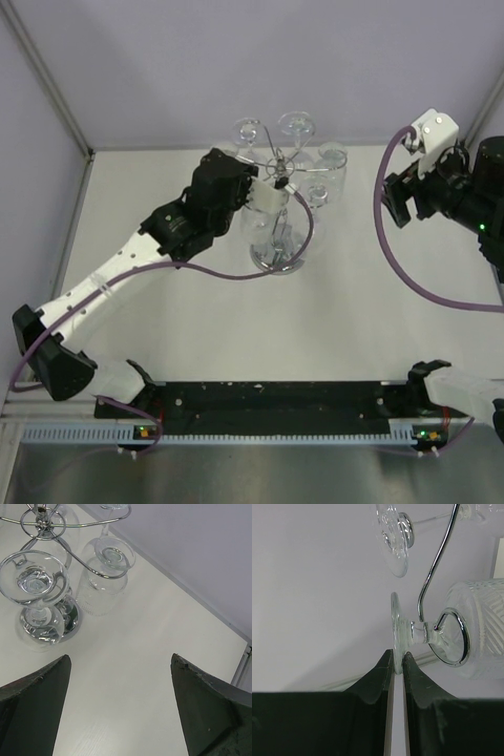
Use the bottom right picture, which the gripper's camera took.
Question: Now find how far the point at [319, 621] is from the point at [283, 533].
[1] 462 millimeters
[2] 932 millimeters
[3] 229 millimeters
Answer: 3

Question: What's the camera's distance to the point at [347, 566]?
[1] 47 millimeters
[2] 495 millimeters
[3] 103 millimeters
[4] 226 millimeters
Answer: 2

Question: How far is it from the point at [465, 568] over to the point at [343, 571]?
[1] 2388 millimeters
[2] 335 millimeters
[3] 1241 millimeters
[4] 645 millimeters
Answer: 2

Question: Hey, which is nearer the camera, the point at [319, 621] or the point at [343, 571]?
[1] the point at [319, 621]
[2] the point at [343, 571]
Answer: 2

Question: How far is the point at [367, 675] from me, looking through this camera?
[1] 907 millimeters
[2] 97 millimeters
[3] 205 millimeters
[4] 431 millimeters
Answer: 2

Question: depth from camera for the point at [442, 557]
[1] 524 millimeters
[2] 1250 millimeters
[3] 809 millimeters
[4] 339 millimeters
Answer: 1

